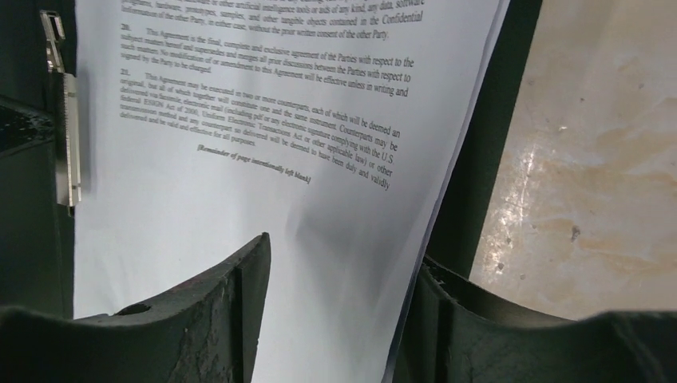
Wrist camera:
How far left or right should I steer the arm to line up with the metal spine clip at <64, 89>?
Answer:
left 139 mm
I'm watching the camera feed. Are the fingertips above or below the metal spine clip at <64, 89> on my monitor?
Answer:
below
